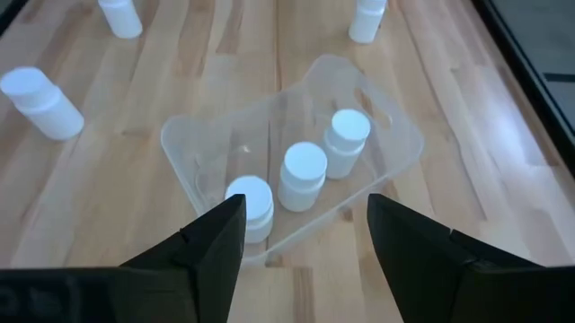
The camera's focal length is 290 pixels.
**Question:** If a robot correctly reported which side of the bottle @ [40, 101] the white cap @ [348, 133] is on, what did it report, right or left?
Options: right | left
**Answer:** right

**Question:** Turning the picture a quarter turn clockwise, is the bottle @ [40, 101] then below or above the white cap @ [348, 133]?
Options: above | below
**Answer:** above

